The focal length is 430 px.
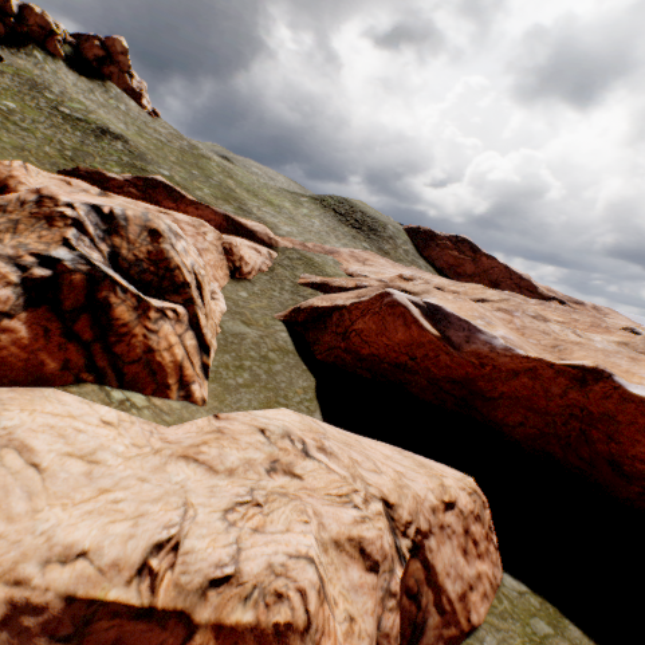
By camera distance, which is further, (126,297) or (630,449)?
(630,449)

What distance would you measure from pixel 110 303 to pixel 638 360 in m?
29.9

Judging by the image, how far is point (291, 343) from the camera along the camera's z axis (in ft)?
84.8

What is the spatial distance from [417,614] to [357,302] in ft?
50.0

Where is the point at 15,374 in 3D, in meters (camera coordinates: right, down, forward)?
(-8.89, 1.46, 12.70)

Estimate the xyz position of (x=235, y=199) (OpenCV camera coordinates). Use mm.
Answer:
(-9875, -14069, 47456)

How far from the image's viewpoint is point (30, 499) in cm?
948

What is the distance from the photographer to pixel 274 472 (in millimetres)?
12528

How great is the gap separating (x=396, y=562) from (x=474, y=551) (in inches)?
213

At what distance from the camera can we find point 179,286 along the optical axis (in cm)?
1862

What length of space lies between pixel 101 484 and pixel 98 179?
99.4 ft

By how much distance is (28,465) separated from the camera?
9.88m

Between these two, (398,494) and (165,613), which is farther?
(398,494)

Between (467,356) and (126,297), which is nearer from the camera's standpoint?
(126,297)

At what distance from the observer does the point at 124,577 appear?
8.48 meters

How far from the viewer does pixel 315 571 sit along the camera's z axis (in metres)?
9.33

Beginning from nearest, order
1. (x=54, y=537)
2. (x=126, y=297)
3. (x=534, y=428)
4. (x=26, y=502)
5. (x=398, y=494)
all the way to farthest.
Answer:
1. (x=54, y=537)
2. (x=26, y=502)
3. (x=398, y=494)
4. (x=126, y=297)
5. (x=534, y=428)

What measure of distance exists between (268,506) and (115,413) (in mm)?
5569

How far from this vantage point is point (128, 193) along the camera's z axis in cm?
3377

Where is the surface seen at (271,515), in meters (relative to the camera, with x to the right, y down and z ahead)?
(-1.19, 4.45, 10.54)

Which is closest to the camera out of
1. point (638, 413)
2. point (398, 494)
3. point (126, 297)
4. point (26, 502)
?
point (26, 502)

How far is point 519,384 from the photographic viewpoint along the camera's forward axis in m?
23.0

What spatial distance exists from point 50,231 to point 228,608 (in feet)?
43.1
